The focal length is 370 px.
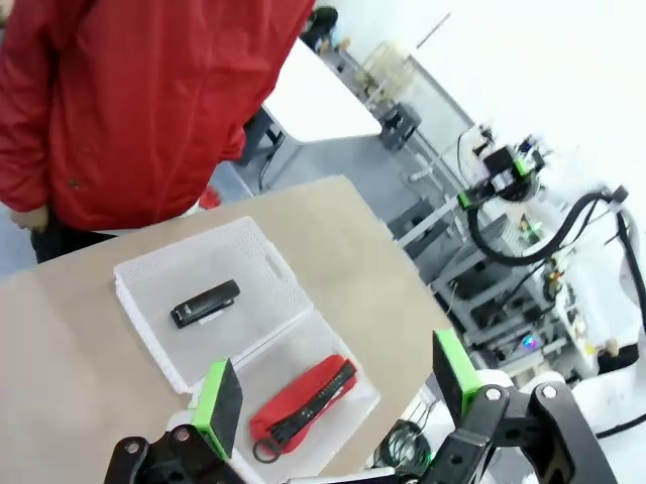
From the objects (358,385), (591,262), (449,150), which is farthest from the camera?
(449,150)

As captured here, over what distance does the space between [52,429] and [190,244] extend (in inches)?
14.76

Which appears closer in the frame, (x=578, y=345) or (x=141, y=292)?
(x=141, y=292)

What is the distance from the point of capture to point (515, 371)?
2.462 m

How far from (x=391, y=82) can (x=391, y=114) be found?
0.700 meters

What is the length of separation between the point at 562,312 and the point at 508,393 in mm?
2515

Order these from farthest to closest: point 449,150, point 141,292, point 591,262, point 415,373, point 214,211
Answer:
point 449,150
point 591,262
point 415,373
point 214,211
point 141,292

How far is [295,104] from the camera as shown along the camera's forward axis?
1.180m

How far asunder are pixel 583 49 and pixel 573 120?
75.2cm

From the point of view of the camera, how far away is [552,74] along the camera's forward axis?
9.317ft

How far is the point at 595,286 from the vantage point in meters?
2.161

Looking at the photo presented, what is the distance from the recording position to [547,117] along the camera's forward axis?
119.41 inches

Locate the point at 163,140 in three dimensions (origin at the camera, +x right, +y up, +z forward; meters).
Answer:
(-0.241, 0.160, 0.499)

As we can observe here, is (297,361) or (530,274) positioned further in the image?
(530,274)

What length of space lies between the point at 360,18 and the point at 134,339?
446.6 cm

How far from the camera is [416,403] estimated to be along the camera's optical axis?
0.968 metres

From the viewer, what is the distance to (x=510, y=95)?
3.191m

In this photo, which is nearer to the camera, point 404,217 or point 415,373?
point 415,373

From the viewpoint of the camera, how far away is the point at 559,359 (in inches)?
92.25

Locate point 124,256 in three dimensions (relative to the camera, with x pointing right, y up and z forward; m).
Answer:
(-0.341, -0.016, 0.565)

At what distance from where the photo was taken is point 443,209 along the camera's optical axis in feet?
7.373

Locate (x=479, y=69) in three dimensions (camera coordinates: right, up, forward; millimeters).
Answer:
(1621, 1855, 3274)

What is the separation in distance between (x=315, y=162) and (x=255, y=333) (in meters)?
2.210
